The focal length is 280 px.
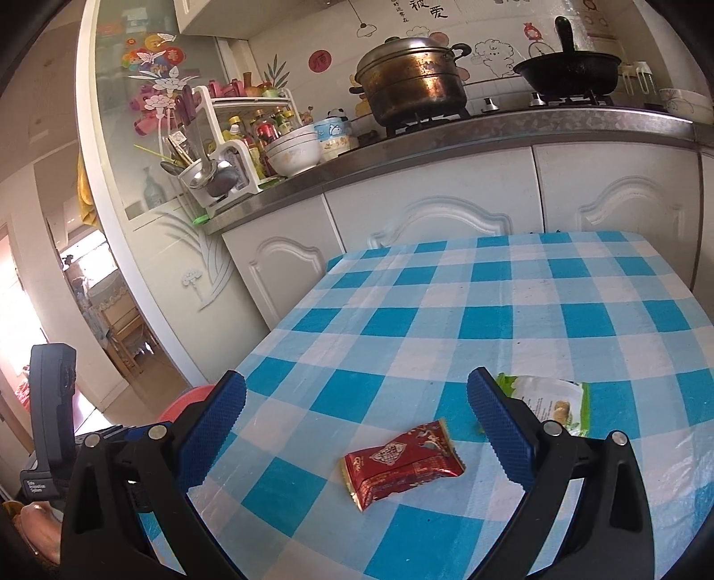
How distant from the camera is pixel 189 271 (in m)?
0.743

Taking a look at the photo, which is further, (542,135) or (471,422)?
(542,135)

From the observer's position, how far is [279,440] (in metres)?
0.214

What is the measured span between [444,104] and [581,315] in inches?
21.20

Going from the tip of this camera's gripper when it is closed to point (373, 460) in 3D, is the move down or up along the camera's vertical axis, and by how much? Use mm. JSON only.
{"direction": "down", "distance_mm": 73}

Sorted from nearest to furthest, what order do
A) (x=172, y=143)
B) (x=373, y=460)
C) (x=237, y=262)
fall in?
1. (x=373, y=460)
2. (x=172, y=143)
3. (x=237, y=262)

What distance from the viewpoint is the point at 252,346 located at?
931mm

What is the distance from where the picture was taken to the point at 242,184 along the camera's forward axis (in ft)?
2.047

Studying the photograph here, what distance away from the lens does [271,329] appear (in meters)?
0.894

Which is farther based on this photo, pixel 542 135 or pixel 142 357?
pixel 142 357

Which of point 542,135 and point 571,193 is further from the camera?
point 571,193

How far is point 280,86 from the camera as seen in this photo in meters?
0.907

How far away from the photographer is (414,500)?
0.138 m

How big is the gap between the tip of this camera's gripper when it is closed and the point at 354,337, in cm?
19.3

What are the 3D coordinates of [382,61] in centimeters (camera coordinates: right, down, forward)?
(5.3, -53.2, 45.6)

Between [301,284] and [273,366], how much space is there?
0.418m

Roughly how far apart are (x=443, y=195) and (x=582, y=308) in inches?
12.20

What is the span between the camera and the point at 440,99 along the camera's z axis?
19.15 inches

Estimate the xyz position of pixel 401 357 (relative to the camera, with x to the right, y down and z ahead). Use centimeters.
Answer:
(4.2, 6.1, 26.6)

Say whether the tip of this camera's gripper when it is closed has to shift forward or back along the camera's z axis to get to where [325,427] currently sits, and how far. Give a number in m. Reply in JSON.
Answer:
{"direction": "forward", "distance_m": 0.087}

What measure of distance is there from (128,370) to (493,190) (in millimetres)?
3055

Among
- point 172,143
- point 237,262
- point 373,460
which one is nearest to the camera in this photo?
point 373,460

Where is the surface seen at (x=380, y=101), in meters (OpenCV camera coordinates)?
(0.053, -0.464, 0.541)

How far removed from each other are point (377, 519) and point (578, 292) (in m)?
0.303

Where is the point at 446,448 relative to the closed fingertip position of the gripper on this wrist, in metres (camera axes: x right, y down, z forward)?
(0.056, 0.063, 0.024)

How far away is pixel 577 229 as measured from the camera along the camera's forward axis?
36.3 centimetres

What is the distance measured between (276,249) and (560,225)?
64.8cm
